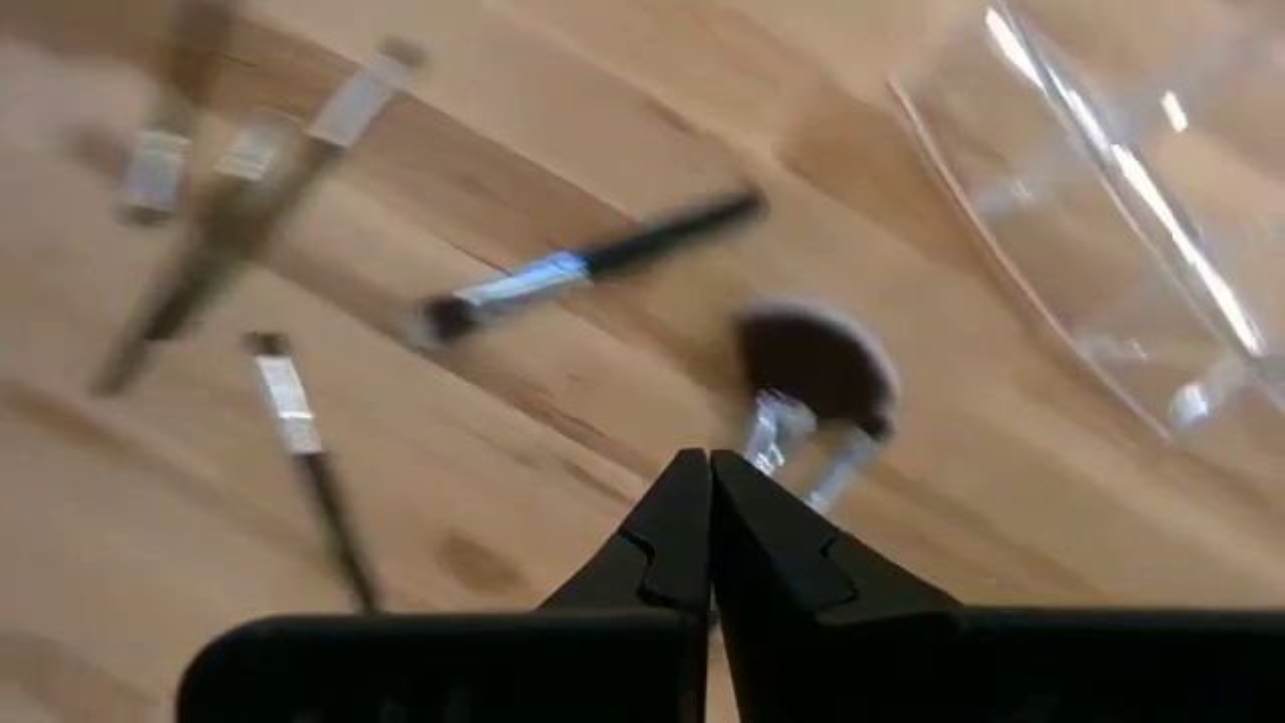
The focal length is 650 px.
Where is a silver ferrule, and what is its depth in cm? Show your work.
Location: (547, 278)
Edge pixels: (473, 306), (584, 263)
Apparent size = √((584 − 473)² + (306 − 263)²) = 119 px
Physical size ≈ 4.5 cm
Depth = focal length × physical size ÷ apparent size = 650 × 4.5 ÷ 119 = 24.6 cm
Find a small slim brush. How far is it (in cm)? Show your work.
Location: (456, 312)
Edge pixels: (406, 332), (766, 201)
Apparent size = √((766 − 406)² + (332 − 201)²) = 383 px
Physical size ≈ 14.6 cm
Depth = focal length × physical size ÷ apparent size = 650 × 14.6 ÷ 383 = 24.8 cm
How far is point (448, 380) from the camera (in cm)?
25.0
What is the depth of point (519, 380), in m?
0.250
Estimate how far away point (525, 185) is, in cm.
24.3
